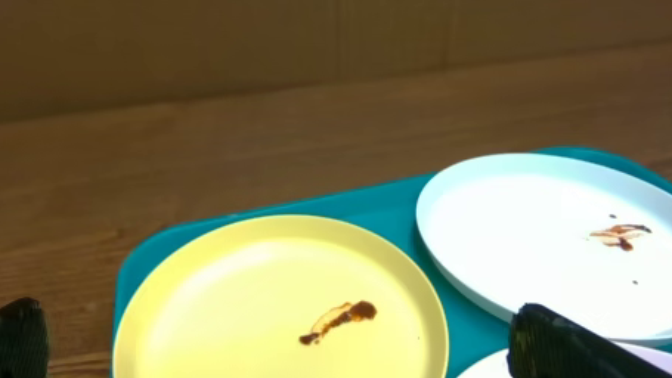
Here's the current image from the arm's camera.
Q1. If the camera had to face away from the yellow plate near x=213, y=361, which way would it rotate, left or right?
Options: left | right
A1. right

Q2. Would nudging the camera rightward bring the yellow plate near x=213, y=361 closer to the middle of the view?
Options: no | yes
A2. no

